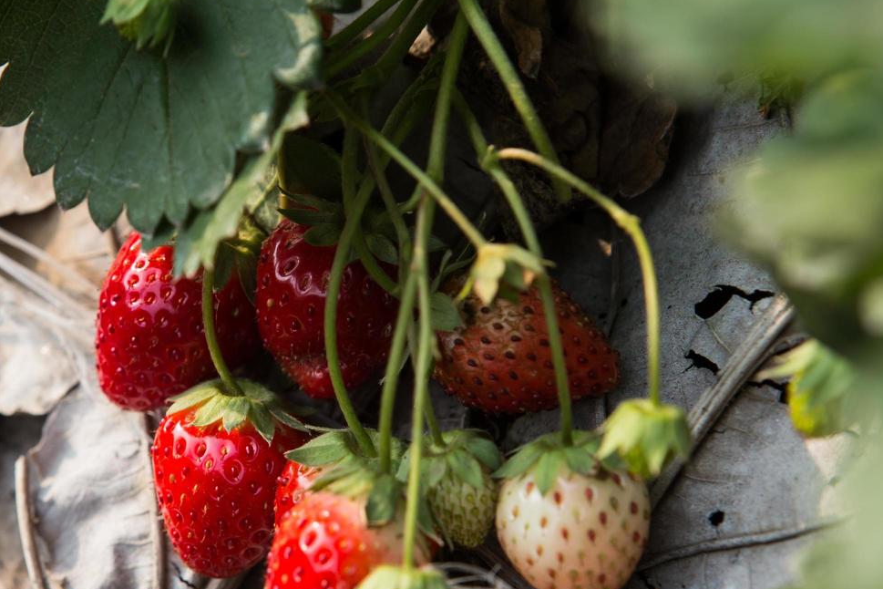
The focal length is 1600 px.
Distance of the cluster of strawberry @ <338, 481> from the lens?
It's about 27.0 centimetres away.
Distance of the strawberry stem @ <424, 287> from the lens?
It's about 25.2 centimetres away.
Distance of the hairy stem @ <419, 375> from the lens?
It's about 25.2 centimetres away.
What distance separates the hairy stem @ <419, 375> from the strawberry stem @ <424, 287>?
I get 1.4 centimetres.
